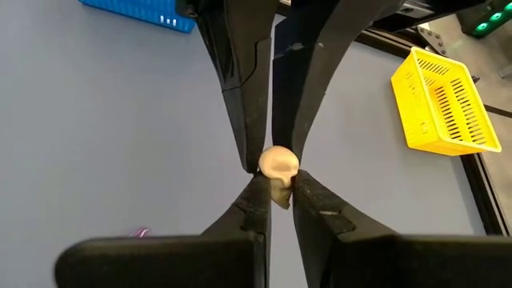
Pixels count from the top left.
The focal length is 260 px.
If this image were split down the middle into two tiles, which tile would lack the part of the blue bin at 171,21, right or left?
right

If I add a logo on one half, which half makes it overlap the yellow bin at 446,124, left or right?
right

